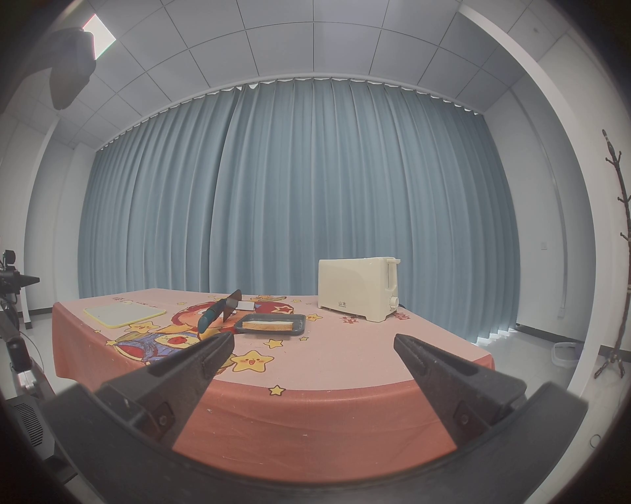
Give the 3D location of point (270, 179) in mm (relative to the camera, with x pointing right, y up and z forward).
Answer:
(-356, 566, 1261)

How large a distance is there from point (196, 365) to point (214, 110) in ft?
7.15

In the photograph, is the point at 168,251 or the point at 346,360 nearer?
the point at 346,360

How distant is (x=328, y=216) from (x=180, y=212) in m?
1.28

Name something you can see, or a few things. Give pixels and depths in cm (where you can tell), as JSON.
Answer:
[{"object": "knife", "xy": [213, 311], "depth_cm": 30.1}, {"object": "cream toaster", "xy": [358, 288], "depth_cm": 45.1}, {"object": "dark grey tray-like plate", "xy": [295, 320]}]

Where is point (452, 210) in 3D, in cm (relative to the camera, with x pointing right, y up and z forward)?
(125.1, 37.6, 128.2)

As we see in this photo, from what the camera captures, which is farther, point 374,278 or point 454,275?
point 454,275

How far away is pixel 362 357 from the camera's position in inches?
9.83

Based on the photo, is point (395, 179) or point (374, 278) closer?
point (374, 278)

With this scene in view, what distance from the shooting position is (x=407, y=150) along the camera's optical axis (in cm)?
130.6

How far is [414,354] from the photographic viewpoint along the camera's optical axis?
0.07m

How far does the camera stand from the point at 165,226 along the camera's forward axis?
1242mm

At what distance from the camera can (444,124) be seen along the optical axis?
1.34 m

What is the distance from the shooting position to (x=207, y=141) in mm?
1277

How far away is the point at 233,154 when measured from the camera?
1.27m

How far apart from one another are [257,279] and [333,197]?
2.756 feet

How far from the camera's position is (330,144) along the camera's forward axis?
1290mm

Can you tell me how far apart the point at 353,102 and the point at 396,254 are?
4.932 ft
